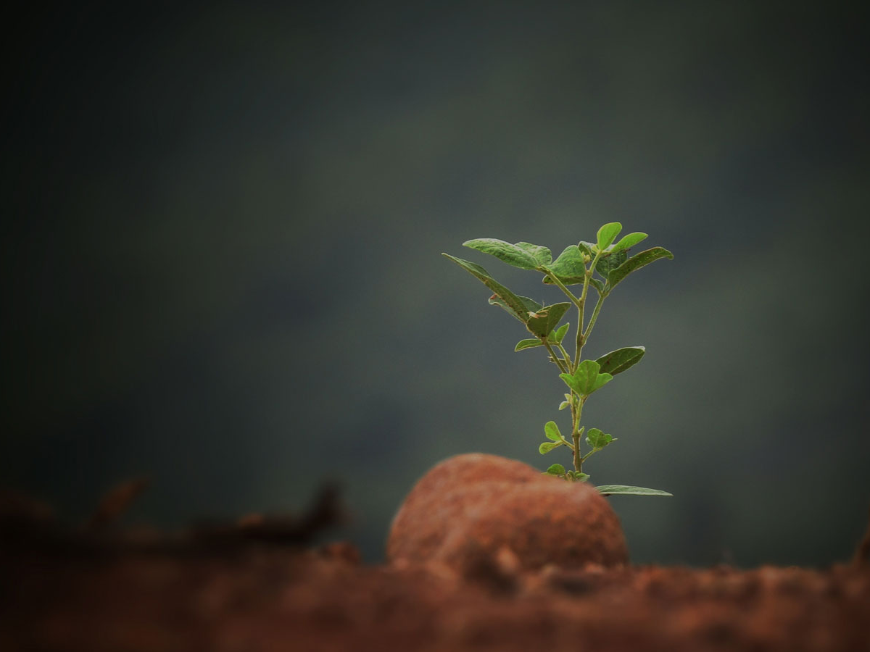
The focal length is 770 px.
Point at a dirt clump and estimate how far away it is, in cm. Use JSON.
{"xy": [503, 519], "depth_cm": 17.5}
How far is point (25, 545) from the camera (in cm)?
11.4
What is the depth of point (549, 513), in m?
0.180
